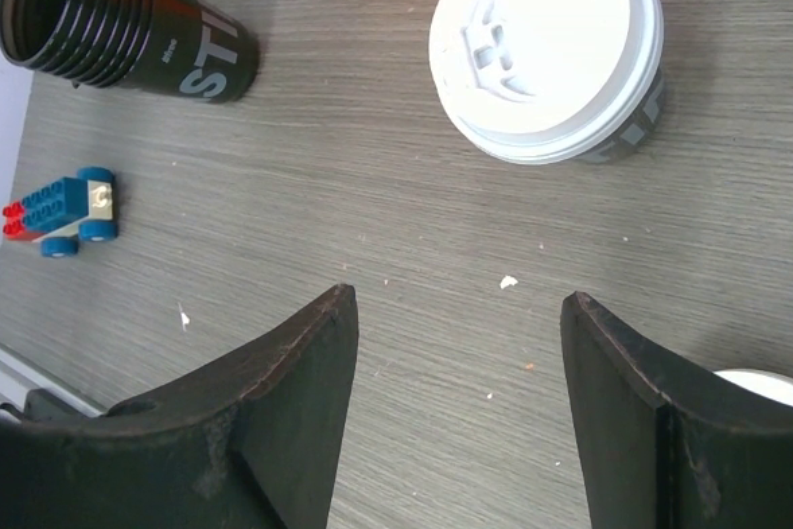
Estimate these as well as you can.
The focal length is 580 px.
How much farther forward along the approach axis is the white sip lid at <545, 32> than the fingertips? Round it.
Around 0.11 m to go.
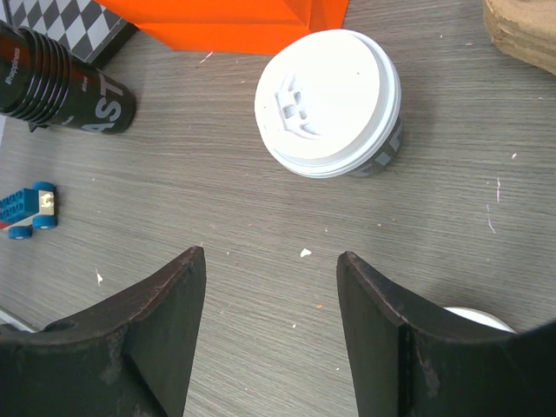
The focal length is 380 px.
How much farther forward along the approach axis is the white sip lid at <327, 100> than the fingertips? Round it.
Around 0.11 m to go.
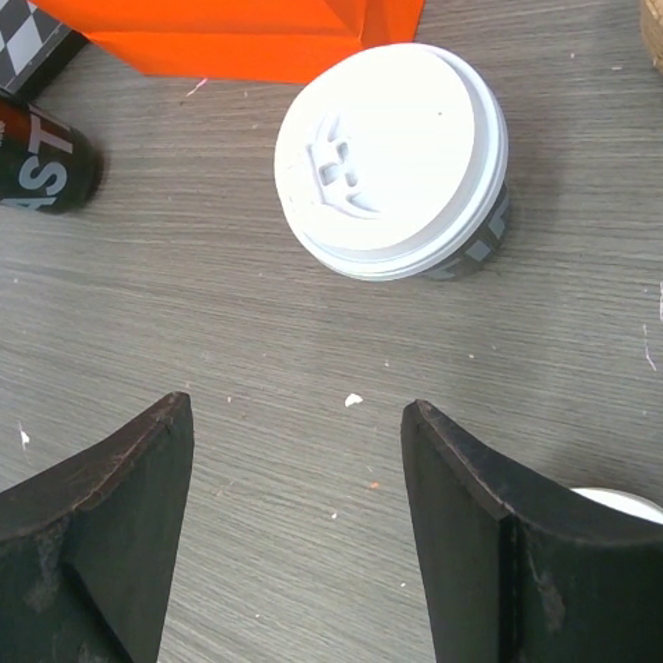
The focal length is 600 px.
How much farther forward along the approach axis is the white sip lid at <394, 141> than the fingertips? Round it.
Around 0.11 m to go.
